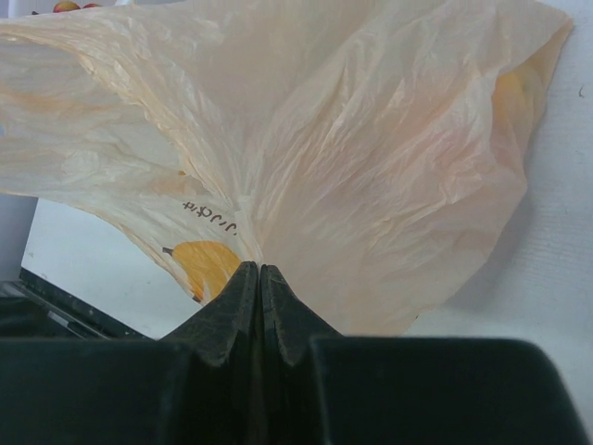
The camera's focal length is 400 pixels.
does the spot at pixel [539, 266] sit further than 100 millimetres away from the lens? Yep.
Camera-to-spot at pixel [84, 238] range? 607 millimetres from the camera.
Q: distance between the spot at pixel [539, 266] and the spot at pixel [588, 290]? Close to 31 millimetres.
